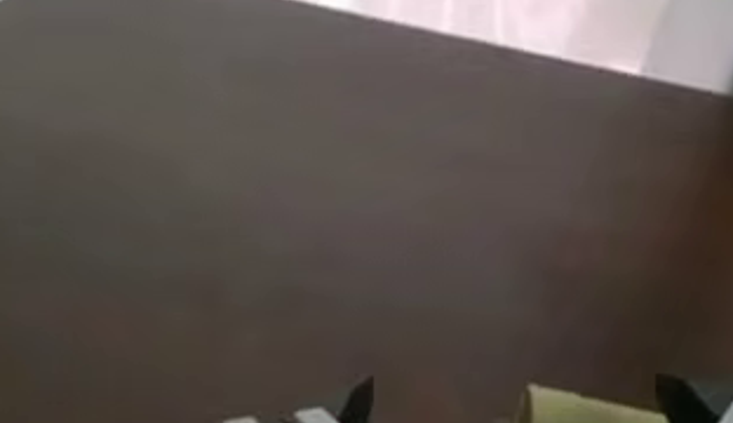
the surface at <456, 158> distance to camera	14.5 in
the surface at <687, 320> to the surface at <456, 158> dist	5.2 in
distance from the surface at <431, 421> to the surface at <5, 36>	11.8 in
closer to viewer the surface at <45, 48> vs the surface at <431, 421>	the surface at <431, 421>
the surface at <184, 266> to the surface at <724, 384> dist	8.0 in
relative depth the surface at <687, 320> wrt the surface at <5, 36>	-4.7 in
